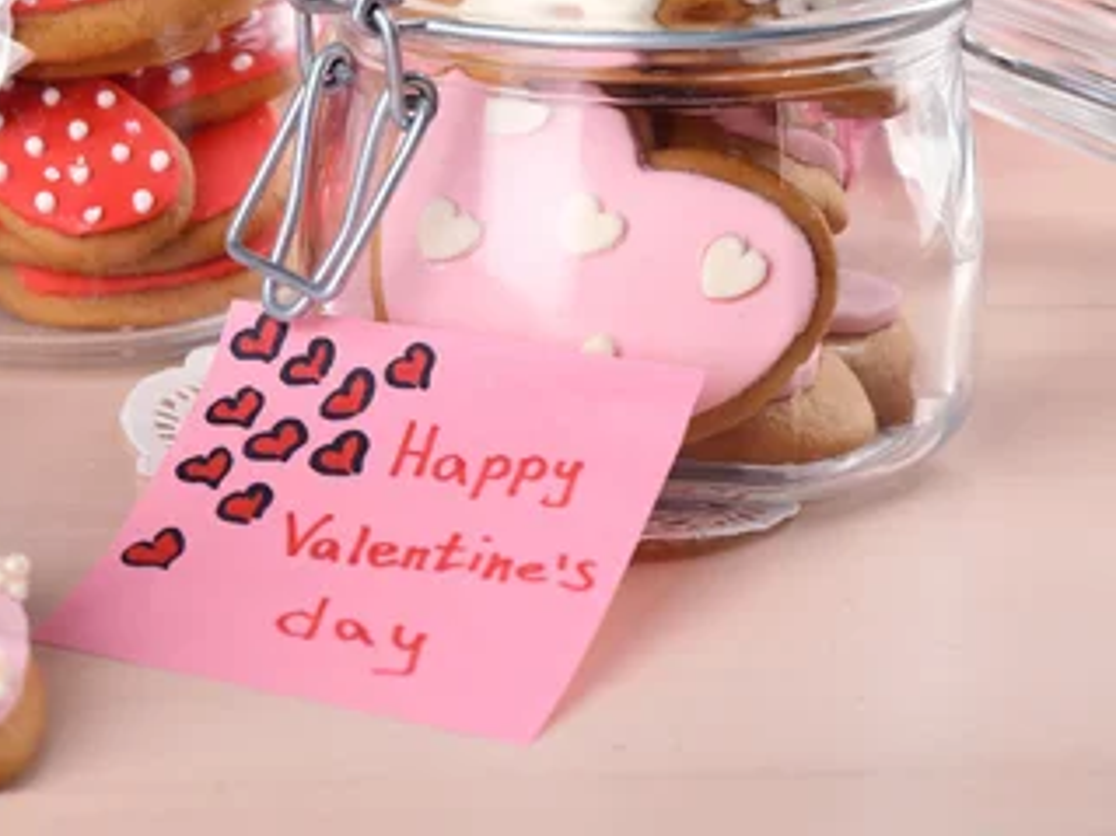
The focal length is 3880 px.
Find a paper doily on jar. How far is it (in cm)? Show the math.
Pixel: (666, 522)
Opposite edges: (127, 404), (792, 515)
Size in the image = √((792 − 127)² + (515 − 404)²) = 674 px
True size ≈ 10.6 cm
Distance from the camera = focal length × true size ÷ size in the image = 3880 × 10.6 ÷ 674 = 61.0 cm
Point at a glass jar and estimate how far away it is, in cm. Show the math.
Pixel: (687, 166)
Opposite edges: (288, 131), (1107, 152)
Size in the image = √((1107 − 288)² + (152 − 131)²) = 819 px
True size ≈ 12.1 cm
Distance from the camera = focal length × true size ÷ size in the image = 3880 × 12.1 ÷ 819 = 57.3 cm
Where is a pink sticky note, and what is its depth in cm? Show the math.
Pixel: (390, 522)
Opposite edges: (47, 620), (676, 452)
Size in the image = √((676 − 47)² + (620 − 452)²) = 651 px
True size ≈ 9.3 cm
Distance from the camera = focal length × true size ÷ size in the image = 3880 × 9.3 ÷ 651 = 55.4 cm
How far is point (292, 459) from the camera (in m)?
0.566
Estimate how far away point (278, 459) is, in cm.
56.6
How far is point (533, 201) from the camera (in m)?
0.566
